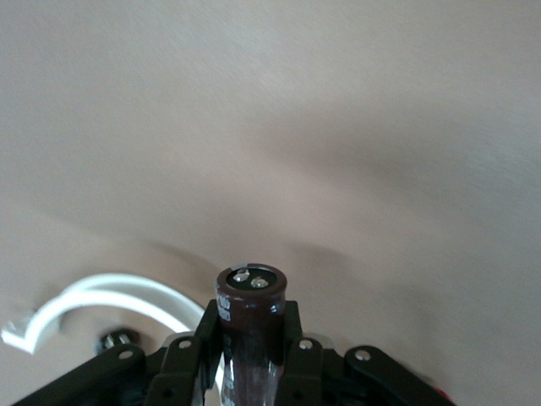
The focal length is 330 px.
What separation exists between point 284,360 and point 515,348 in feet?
0.490

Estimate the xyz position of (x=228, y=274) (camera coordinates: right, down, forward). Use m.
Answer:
(-0.019, 0.029, 0.140)

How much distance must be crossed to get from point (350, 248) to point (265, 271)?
0.222 ft

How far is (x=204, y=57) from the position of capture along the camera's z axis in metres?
0.174

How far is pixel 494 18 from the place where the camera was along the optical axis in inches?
5.74

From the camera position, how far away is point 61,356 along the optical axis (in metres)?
0.267

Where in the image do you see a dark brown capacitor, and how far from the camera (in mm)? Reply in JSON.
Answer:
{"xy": [251, 297], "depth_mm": 125}

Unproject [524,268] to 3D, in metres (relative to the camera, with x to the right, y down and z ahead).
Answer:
(0.137, 0.034, 0.177)

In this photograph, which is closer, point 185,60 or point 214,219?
point 185,60

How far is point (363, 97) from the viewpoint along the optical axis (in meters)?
0.166

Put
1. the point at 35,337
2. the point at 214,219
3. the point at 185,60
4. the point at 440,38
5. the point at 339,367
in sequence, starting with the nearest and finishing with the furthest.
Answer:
the point at 339,367, the point at 440,38, the point at 185,60, the point at 214,219, the point at 35,337

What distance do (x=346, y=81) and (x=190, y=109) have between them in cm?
8.6

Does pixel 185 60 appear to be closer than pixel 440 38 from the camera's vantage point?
No

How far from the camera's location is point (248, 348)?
0.426 ft

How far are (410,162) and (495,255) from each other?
0.071m

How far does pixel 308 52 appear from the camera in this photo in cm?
16.4

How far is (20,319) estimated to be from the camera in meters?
0.246

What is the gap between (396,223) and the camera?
0.598ft
